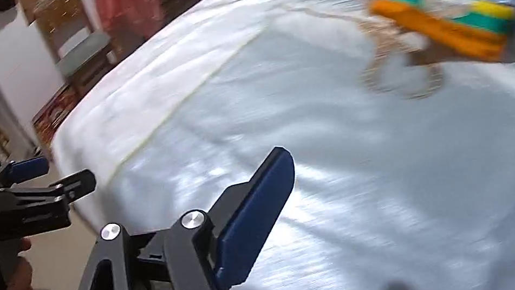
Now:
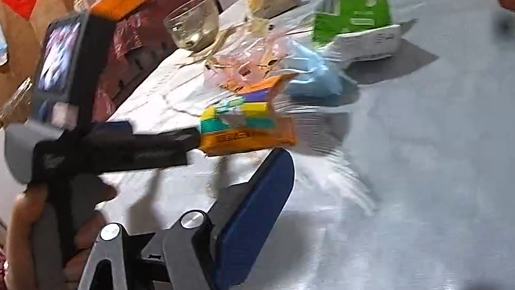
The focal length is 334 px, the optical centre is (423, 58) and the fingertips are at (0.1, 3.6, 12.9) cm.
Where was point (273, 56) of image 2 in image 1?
out of view
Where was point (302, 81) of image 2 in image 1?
[498, 0]
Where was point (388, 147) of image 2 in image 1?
out of view
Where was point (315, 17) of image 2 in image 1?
out of view
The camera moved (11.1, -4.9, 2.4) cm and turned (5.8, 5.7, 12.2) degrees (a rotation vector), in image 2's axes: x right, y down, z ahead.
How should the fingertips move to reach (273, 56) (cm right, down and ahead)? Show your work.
In image 1: out of view, so can't triangulate
Depth by eye ≈ 28.1 cm
Right of the camera ≈ -13.6 cm
Down from the camera ≈ -0.2 cm
From the fingertips = (right, down, depth) − fingertips = (-13.6, -0.2, 28.1) − (0.1, 3.6, 12.9) = (-13.7, -3.8, 15.2) cm
Would the fingertips close on that exact spot? no
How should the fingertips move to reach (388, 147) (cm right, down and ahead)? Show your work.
In image 1: out of view, so can't triangulate
Depth by eye ≈ 21.4 cm
Right of the camera ≈ -2.3 cm
Down from the camera ≈ 5.9 cm
From the fingertips = (right, down, depth) − fingertips = (-2.3, 5.9, 21.4) − (0.1, 3.6, 12.9) = (-2.4, 2.3, 8.5) cm
Would the fingertips close on that exact spot? no
